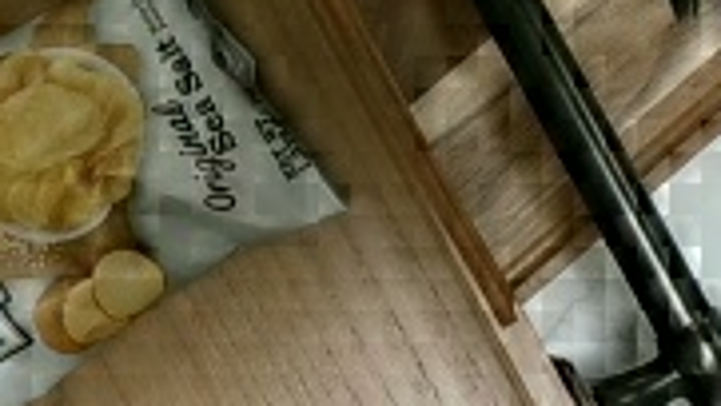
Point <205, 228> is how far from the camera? The depth is 45.2 cm.
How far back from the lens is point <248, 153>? 43.8 cm, roughly.
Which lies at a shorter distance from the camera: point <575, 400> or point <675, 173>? Point <575, 400>, I think.
